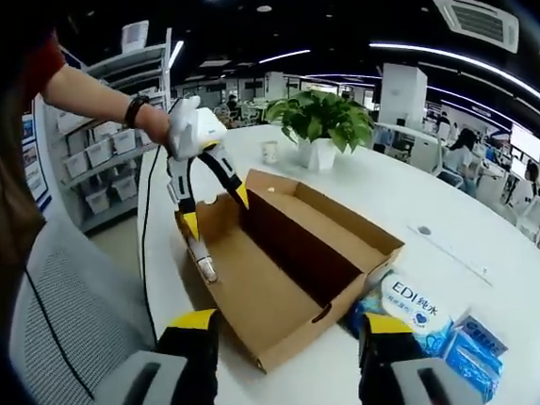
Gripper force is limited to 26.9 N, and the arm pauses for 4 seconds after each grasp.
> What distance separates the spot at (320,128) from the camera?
56.6 cm.
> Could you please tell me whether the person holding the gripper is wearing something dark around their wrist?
Yes, there is a dark band around the person's wrist.
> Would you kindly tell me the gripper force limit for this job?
26.9 N
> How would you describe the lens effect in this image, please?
Wide-angle, fisheye-style distortion
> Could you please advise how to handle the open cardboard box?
Grip it gently so the walls don't bend.
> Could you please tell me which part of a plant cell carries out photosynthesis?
The chloroplast
